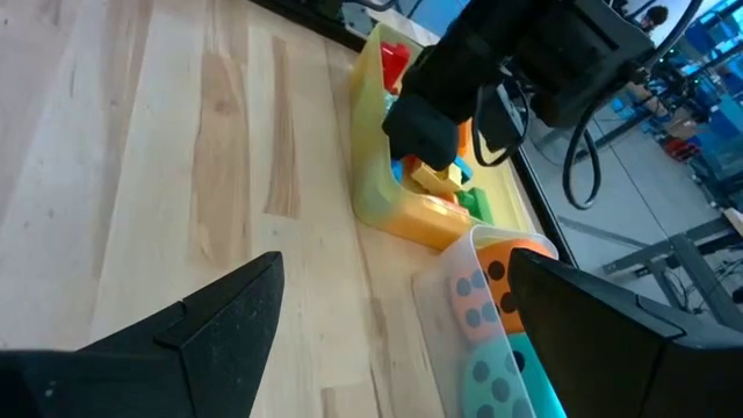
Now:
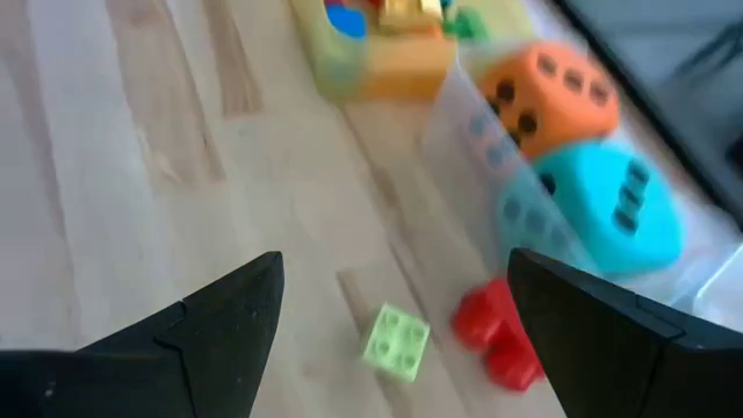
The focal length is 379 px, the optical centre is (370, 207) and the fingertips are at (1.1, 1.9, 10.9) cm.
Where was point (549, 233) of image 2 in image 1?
[512, 405]
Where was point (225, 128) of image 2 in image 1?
[264, 222]
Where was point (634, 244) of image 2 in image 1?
out of view
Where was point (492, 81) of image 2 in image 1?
[489, 257]
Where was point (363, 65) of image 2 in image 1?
[397, 206]
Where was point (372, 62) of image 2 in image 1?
[403, 205]
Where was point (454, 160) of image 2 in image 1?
[439, 310]
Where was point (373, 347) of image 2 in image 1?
out of view
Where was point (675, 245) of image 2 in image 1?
out of view
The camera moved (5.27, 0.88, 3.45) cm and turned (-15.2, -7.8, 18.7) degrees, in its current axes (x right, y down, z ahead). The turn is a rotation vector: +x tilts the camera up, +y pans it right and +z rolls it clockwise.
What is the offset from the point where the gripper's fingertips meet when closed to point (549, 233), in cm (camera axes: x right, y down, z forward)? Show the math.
Match in image 1: (512, 405)
Lens distortion: small
Corrected for the turn = (512, 405) rotated by (15.2, 7.8, -18.7) degrees = (600, 239)
Parallax in x = 600 - 549 = 51 px
Pixels from centre = 600 - 370 = 230 px
Depth = (focal length × move right - pixels from centre × move ahead) / parallax = (379 × 5.27 - 230 × 3.45) / 51 = (1997.33 - 793.5) / 51 = 1203.83 / 51 = 23.6 cm
Right of the camera = (x - centre x) × depth / focal length = (549 - 370) × 23.6 / 379 = 11.1 cm
Down from the camera = (y - centre y) × depth / focal length = (233 - 207) × 23.6 / 379 = 1.6 cm
Offset = (right, down, depth) - fingertips = (11.1, 1.6, 23.6) - (1.1, 1.9, 10.9) = (10.0, -0.3, 12.7) cm
If I closed now, would that point be between the fingertips? no
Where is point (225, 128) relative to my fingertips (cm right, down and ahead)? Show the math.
Match in image 1: (264, 222)
Lens distortion: small
Corrected for the turn = (264, 222) rotated by (15.2, 7.8, -18.7) degrees = (310, 148)
Parallax in x = 310 - 225 = 85 px
Pixels from centre = 310 - 370 = -60 px
Depth = (focal length × move right - pixels from centre × move ahead) / parallax = (379 × 5.27 - (-60) × 3.45) / 85 = (1997.33 - (-207)) / 85 = 2204.33 / 85 = 25.9 cm
Right of the camera = (x - centre x) × depth / focal length = (225 - 370) × 25.9 / 379 = -9.9 cm
Down from the camera = (y - centre y) × depth / focal length = (128 - 207) × 25.9 / 379 = -5.4 cm
Offset = (right, down, depth) - fingertips = (-9.9, -5.4, 25.9) - (1.1, 1.9, 10.9) = (-11.0, -7.3, 15.0) cm
If I closed now, would that point be between the fingertips? no
